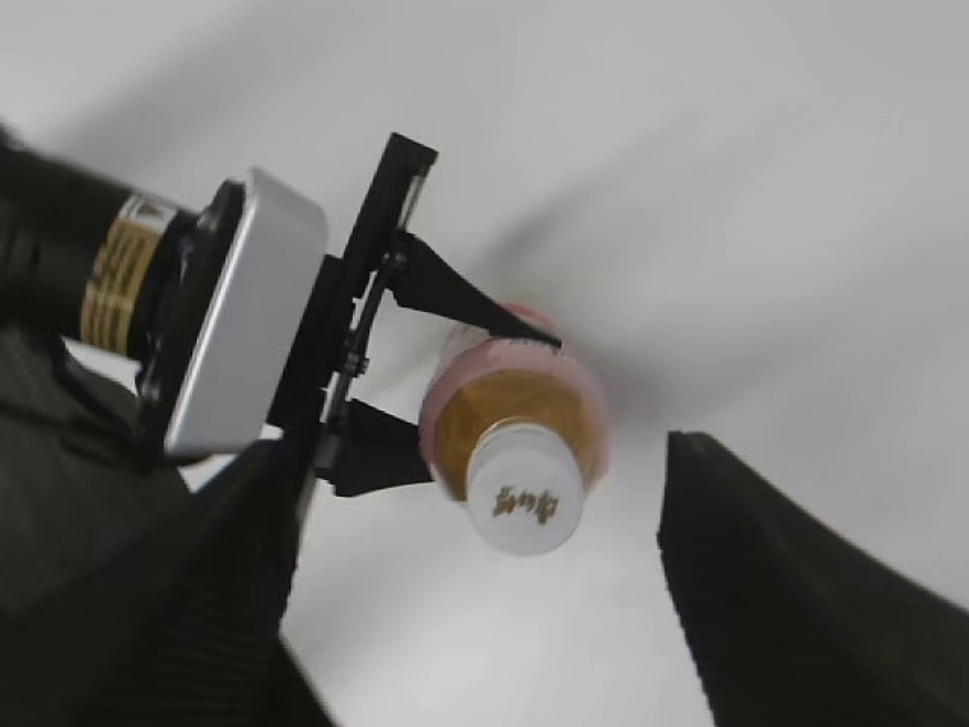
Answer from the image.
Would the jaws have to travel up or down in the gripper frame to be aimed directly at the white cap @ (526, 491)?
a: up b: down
b
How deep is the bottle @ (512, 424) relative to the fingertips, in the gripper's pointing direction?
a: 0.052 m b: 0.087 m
b
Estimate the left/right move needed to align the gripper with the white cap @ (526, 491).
right by 0.013 m
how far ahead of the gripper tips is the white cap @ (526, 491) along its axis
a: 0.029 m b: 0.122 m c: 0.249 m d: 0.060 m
d
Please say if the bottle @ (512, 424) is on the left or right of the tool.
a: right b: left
a
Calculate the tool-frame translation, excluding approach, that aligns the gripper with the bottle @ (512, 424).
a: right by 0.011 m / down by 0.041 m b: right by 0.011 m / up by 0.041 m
a
